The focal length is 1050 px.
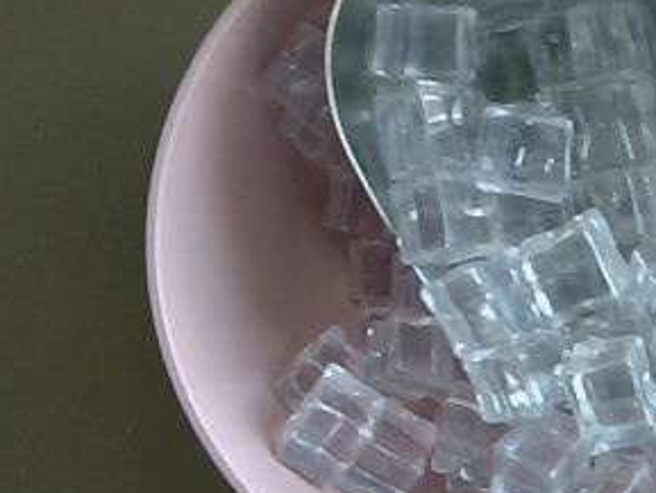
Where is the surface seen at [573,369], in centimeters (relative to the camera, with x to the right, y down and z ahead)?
(6.5, 3.3, 27.4)

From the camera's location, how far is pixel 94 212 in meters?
0.39

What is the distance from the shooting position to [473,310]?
0.919ft

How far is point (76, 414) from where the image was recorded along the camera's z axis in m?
0.39

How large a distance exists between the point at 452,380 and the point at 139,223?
0.14 m

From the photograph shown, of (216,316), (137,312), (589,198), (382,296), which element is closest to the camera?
(589,198)

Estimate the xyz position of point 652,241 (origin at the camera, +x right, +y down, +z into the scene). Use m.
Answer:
(0.087, -0.001, 0.274)

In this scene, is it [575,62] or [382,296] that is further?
[382,296]

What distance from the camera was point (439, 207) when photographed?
281 millimetres

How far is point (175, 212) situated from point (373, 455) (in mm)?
89

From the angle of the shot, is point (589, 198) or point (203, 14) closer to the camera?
point (589, 198)

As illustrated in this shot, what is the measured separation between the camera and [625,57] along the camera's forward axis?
0.28 m

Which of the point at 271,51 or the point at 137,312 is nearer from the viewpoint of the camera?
the point at 271,51

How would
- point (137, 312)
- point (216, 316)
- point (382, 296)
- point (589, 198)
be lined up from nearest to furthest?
point (589, 198), point (216, 316), point (382, 296), point (137, 312)

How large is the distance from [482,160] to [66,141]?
0.580 ft

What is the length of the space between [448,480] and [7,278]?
0.578ft

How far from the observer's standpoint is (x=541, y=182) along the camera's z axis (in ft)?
0.91

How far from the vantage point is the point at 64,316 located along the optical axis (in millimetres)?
390

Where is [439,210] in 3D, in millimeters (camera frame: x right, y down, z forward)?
(30, -10, 281)

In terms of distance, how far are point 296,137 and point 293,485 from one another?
0.11 meters

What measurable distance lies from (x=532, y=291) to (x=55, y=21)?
0.709ft

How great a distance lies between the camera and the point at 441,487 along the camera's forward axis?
0.33 meters

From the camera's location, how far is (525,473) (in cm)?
28.4
